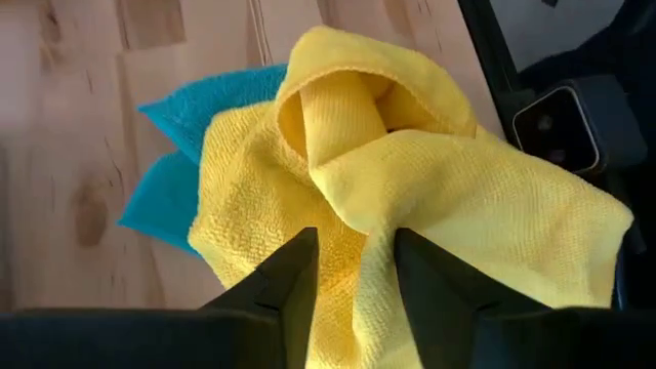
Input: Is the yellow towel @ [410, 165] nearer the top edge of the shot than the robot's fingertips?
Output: yes
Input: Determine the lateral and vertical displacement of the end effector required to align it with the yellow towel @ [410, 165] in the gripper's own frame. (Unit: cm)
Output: 1.6 cm right and 2.5 cm up
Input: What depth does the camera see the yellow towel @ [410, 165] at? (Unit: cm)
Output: about 10.7 cm
